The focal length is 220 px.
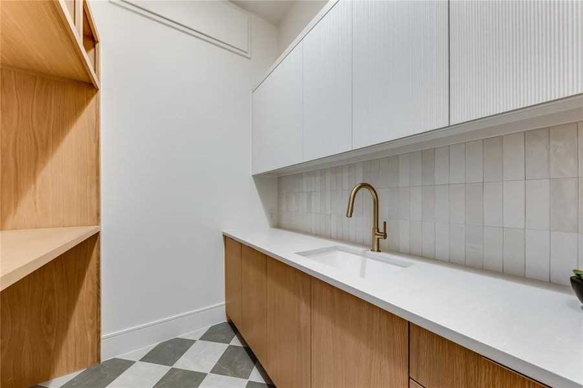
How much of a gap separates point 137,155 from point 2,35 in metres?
0.77

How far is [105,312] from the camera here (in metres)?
1.47

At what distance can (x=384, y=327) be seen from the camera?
614 mm

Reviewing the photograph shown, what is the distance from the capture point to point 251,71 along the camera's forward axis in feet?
6.88

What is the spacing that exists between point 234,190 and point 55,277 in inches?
48.7

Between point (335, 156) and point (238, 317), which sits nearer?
point (335, 156)

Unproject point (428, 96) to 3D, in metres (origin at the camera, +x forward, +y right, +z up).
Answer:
(0.77, 0.47, 0.34)

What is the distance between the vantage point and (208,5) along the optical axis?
184cm

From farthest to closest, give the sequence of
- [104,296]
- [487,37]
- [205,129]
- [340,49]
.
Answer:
[205,129], [104,296], [340,49], [487,37]

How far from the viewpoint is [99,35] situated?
1486mm

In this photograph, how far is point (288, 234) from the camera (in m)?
1.76

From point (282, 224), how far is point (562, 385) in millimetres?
1915

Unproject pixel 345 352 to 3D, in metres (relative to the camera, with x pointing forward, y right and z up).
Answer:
(0.74, 0.18, -0.53)

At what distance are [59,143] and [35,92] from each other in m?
0.30

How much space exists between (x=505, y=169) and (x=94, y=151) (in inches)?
84.2

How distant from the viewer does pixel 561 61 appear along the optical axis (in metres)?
0.52

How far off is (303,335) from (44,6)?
1556mm

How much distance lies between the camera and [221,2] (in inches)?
74.9

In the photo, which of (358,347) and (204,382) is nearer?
(358,347)

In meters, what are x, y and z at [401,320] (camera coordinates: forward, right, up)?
(0.57, 0.28, -0.32)

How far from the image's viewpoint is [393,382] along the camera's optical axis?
1.93ft

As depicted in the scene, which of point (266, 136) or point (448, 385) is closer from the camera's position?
point (448, 385)

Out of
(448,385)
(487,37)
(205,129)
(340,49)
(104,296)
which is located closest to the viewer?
(448,385)
